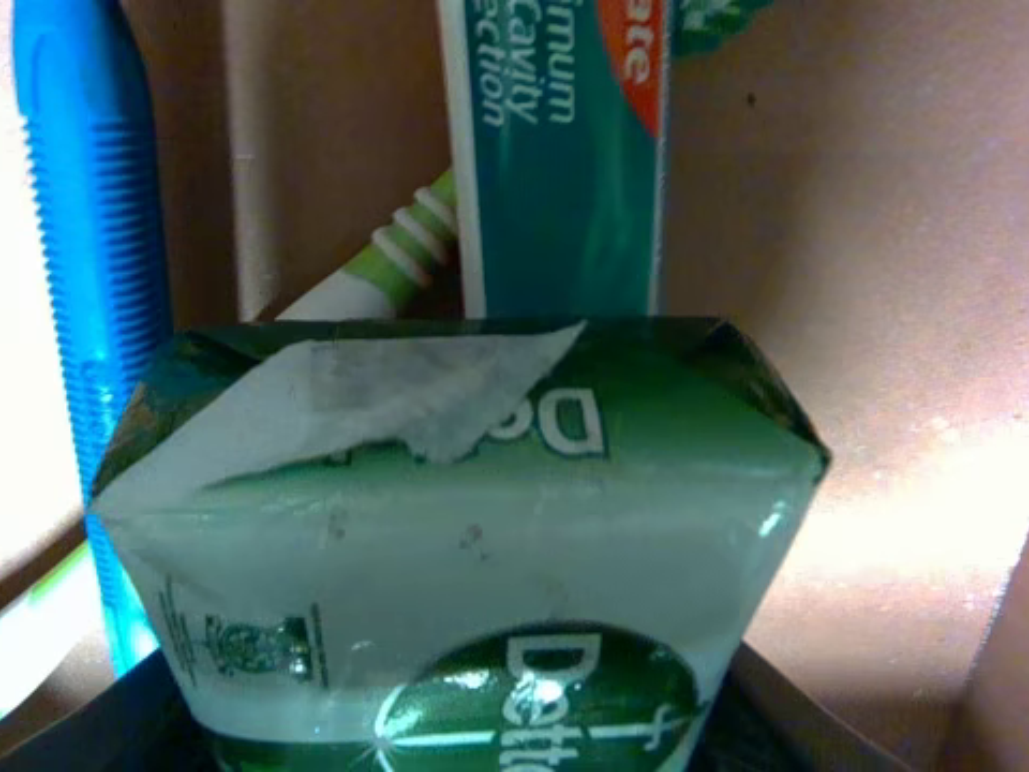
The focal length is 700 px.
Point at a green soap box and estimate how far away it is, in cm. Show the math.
Location: (466, 535)
Edge pixels: (118, 543), (792, 543)
Size in pixels = 792 - 118 = 674 px
True size ≈ 5.3 cm
Depth = focal length * true size / size in pixels = 700 * 5.3 / 674 = 5.5 cm
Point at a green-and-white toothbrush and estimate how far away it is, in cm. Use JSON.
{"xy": [386, 262], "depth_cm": 8.3}
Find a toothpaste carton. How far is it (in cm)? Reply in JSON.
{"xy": [554, 159], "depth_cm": 6.6}
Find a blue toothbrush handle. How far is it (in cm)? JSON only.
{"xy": [91, 301], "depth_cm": 7.5}
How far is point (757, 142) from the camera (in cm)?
8.4
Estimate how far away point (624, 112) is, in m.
0.065
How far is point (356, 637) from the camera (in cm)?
5.9
